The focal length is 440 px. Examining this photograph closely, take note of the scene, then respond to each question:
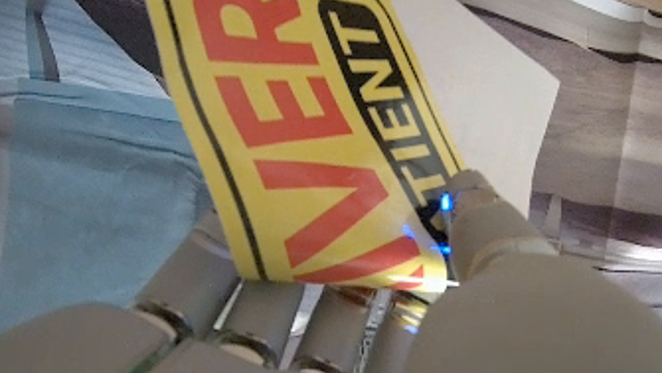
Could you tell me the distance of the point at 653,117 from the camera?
1.620 ft

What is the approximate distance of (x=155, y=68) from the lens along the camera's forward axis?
0.489m

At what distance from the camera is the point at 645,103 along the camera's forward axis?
0.497 meters

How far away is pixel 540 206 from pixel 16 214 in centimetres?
56.7

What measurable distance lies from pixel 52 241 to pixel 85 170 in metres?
0.079

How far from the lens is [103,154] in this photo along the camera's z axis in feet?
1.627

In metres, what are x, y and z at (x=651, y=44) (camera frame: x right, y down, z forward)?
(0.377, -0.152, 0.508)

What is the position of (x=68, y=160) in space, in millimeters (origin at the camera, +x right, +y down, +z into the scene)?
(-266, -19, 493)

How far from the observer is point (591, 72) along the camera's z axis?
0.512 meters

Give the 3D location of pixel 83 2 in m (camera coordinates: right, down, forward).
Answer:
(-0.229, -0.154, 0.476)

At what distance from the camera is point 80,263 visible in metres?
0.494

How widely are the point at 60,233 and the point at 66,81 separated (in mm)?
143

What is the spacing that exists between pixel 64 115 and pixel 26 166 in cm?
6.2

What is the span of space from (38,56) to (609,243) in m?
0.627

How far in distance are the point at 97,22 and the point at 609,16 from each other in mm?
550

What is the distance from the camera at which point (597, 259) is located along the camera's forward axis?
18.56 inches

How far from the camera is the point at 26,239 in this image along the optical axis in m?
0.490

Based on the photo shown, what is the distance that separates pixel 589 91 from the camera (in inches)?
20.06
